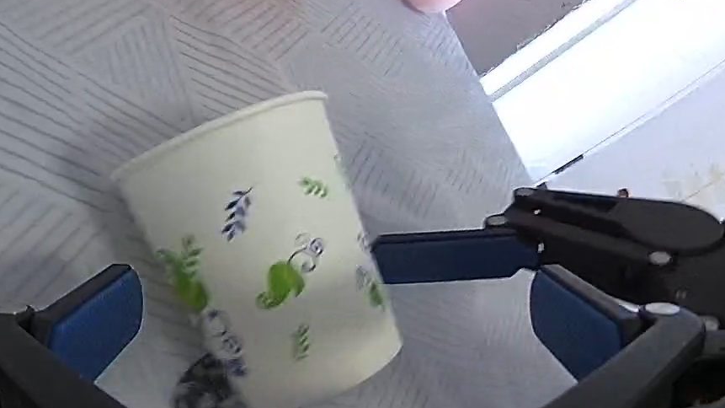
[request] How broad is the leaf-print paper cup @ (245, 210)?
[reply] Looks like 5.2 cm.
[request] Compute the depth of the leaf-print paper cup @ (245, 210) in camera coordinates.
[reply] Roughly 15.2 cm.
